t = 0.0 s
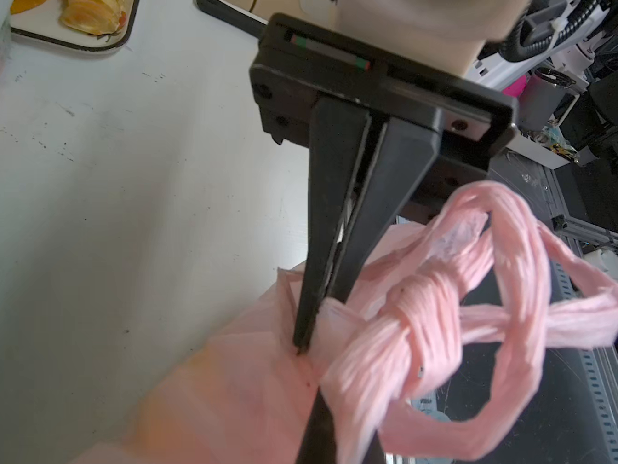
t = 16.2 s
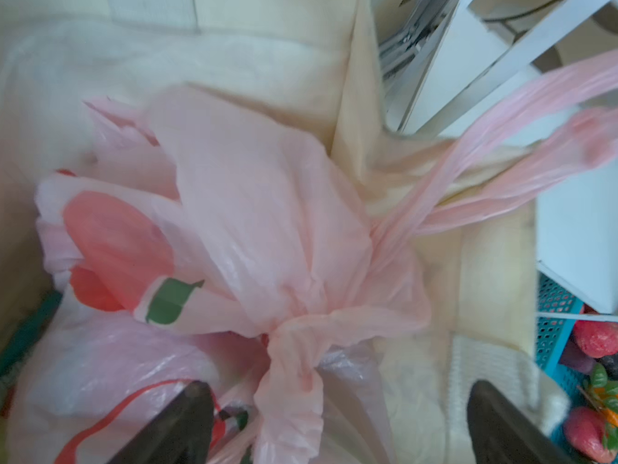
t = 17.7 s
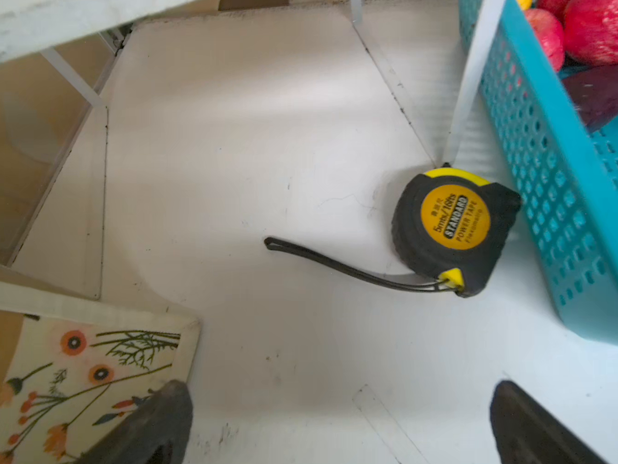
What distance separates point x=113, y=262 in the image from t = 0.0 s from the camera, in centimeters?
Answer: 32.3 cm
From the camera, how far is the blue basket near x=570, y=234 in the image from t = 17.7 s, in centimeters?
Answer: 13.8 cm
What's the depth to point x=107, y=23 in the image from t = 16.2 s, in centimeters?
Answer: 13.8 cm
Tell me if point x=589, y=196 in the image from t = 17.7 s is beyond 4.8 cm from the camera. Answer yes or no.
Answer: yes
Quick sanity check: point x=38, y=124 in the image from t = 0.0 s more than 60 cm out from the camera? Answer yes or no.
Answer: no
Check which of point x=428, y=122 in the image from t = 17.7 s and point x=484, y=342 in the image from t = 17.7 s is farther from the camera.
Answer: point x=428, y=122 in the image from t = 17.7 s
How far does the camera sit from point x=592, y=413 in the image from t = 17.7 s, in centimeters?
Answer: 15.3 cm
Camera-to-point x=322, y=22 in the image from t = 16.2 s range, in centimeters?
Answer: 13.7 cm
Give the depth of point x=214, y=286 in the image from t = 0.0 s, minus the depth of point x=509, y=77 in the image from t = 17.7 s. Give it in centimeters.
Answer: 17.3 cm
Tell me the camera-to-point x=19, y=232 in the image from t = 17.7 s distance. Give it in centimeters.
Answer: 29.3 cm
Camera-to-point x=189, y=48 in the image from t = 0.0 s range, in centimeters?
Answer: 45.2 cm
